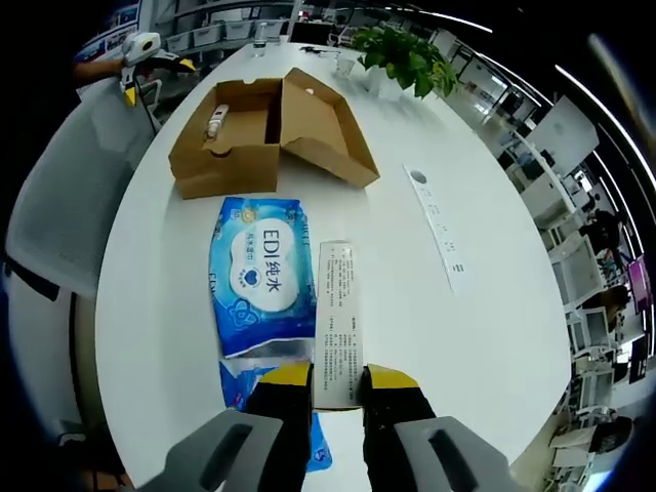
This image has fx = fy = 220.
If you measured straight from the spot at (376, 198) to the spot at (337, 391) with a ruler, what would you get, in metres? 0.319 m.
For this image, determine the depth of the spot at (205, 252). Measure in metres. 0.244 m.
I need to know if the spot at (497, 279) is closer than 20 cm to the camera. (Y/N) N.
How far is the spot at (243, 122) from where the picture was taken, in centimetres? 36.5 cm.
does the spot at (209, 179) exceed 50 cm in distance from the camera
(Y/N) N.
